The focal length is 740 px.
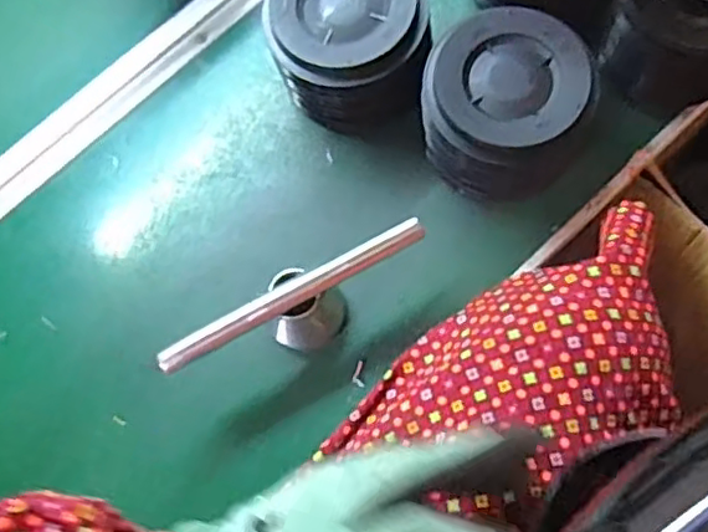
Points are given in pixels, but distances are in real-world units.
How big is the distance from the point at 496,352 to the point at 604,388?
67 millimetres

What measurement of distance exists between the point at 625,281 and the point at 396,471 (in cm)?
25.8

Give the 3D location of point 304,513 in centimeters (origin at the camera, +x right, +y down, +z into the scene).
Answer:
(-1.9, 9.4, 27.9)

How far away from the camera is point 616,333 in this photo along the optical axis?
442 millimetres

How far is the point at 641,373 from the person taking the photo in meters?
0.442

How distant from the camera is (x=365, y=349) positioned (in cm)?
56.1

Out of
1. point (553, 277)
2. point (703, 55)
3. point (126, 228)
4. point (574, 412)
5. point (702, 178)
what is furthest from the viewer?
point (702, 178)

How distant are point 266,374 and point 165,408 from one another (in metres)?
0.081

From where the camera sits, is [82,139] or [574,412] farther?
[82,139]

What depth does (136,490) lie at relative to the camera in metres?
0.549

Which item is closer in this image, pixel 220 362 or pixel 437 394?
pixel 437 394

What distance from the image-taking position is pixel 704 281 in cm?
60.4

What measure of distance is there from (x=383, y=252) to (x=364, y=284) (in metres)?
0.060

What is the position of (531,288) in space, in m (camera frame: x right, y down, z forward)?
(0.116, 0.015, 0.479)

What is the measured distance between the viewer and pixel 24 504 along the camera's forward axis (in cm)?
31.9

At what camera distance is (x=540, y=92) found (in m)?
0.519

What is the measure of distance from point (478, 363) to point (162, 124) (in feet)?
1.144

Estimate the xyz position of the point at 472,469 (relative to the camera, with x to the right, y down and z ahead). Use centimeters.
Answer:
(4.5, 7.7, 27.6)

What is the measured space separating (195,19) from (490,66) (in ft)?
0.914

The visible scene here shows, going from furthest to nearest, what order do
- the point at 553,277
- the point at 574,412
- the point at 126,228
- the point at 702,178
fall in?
1. the point at 702,178
2. the point at 126,228
3. the point at 553,277
4. the point at 574,412

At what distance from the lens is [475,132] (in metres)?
0.515

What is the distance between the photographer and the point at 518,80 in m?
0.524

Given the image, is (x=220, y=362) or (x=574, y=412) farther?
(x=220, y=362)
